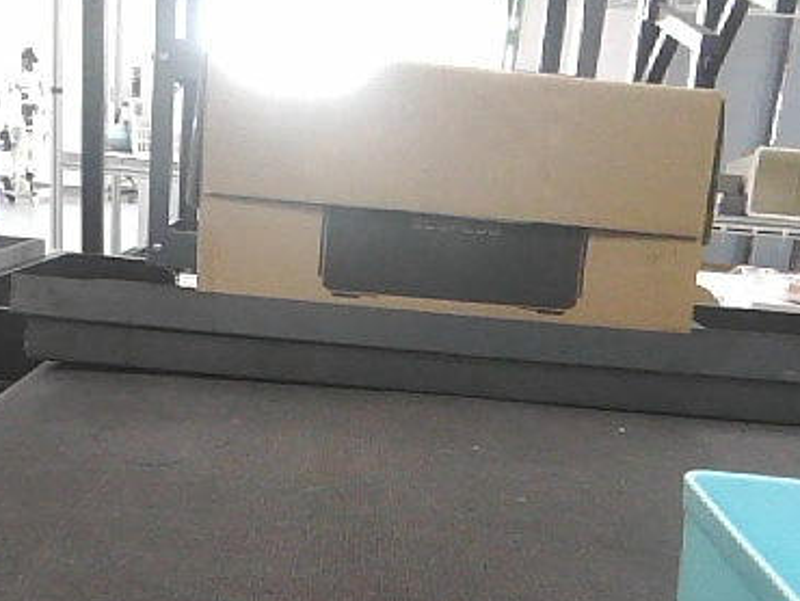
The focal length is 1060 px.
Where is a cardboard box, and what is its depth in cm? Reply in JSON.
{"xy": [444, 187], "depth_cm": 94.2}
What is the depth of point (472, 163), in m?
0.938
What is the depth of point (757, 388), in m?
0.966
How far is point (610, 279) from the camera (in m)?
0.973
